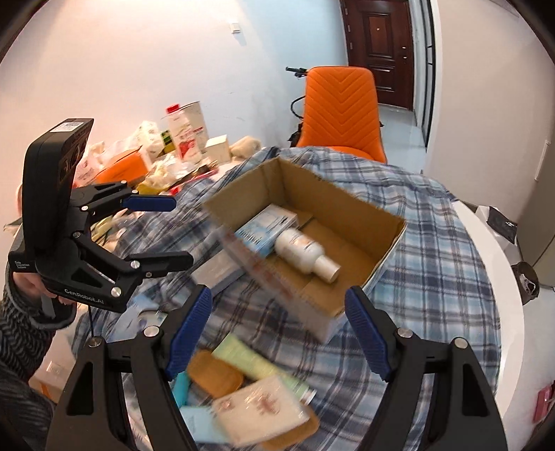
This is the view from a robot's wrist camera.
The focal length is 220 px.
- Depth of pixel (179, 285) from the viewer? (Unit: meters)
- Looks like 0.276 m.
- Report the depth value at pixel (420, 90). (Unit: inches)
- The camera is 88.3 in from pixel (420, 90).
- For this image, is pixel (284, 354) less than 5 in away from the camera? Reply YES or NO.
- NO
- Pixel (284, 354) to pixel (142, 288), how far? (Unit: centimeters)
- The distance is about 23.4 cm.
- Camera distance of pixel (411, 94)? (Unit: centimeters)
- Roughly 271.6 cm from the viewpoint.
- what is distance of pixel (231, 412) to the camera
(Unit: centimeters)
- The camera is 13.7 cm from pixel (231, 412).
